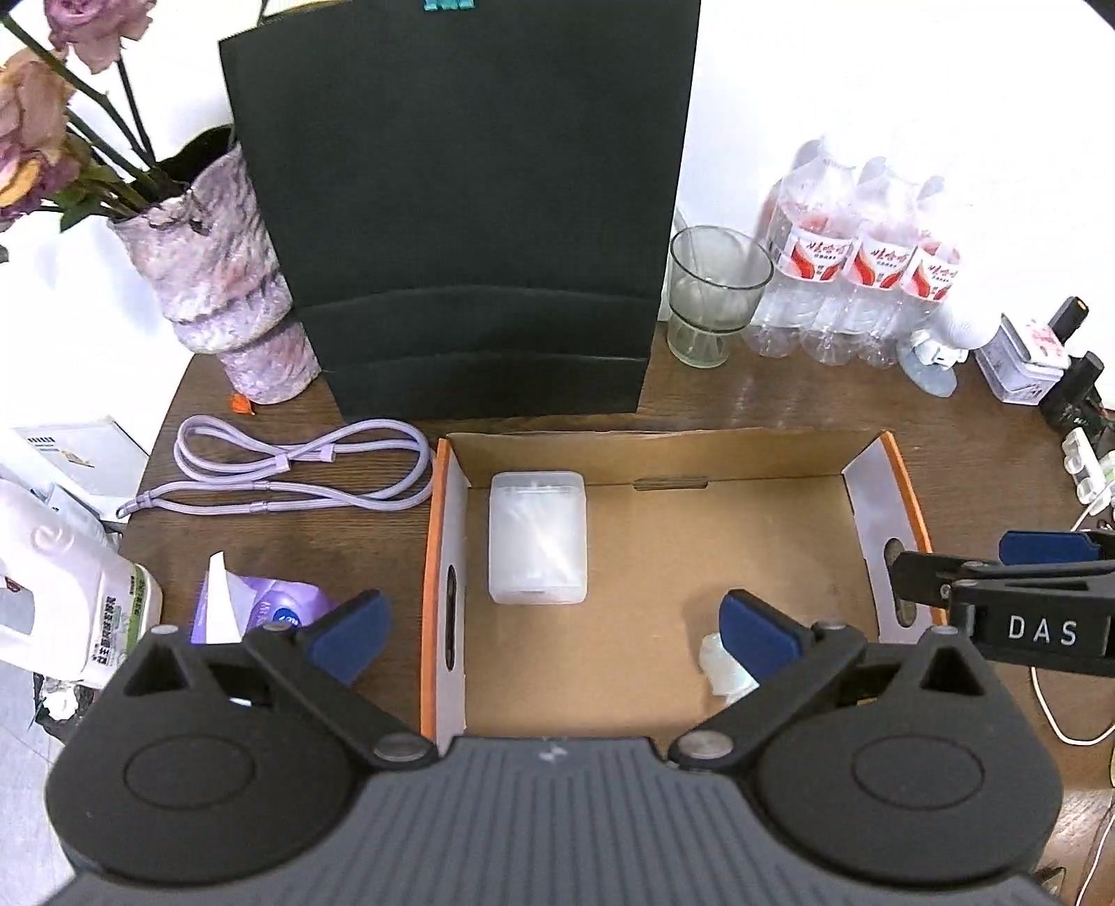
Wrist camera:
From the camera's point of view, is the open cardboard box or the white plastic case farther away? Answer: white plastic case
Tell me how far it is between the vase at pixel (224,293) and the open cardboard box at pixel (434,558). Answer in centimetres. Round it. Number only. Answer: 25
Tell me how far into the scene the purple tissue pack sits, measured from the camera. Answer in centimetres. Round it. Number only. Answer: 27
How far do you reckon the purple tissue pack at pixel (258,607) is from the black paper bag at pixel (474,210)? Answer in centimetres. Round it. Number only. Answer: 27
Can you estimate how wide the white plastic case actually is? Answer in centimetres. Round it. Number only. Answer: 7
